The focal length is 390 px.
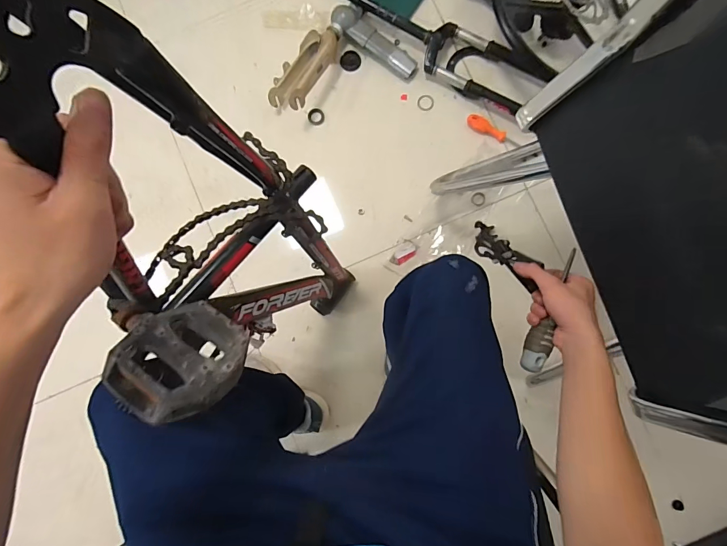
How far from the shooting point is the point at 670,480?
90.1 centimetres

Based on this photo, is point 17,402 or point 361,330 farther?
point 361,330

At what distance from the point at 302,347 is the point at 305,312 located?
8.9 cm

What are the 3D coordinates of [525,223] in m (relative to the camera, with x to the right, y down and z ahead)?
(0.418, -0.128, 1.003)

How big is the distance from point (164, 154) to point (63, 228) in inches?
36.95

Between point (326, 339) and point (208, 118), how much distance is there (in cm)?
76.0

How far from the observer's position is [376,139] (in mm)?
1036

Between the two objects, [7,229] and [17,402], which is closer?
[7,229]

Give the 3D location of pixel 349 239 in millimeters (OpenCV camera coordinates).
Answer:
(-36, -86, 1003)

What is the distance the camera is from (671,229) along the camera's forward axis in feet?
1.499

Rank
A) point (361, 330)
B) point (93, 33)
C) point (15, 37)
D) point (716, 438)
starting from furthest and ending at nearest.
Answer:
point (361, 330) > point (716, 438) > point (93, 33) > point (15, 37)

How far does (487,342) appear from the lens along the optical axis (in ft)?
1.574

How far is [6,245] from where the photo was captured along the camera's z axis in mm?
188

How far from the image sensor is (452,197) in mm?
1009

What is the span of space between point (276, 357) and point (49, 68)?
84.8 centimetres

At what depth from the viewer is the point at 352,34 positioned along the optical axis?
1.025m

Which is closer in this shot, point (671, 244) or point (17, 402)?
point (17, 402)

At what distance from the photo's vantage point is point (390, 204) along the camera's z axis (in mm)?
1016

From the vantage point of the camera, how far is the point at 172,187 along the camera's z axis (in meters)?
1.030

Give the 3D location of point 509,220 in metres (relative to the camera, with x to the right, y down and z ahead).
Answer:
(0.375, -0.134, 1.002)

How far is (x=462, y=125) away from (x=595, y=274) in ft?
2.006

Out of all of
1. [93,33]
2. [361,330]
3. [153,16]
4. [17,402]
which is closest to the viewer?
[93,33]

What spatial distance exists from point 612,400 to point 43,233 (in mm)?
485
